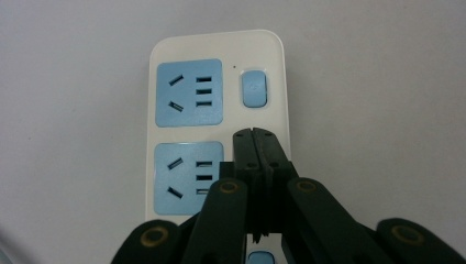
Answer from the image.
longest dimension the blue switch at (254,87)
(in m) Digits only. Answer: 0.019
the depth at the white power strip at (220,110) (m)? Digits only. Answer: 0.120
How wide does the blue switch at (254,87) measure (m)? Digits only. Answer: 0.012
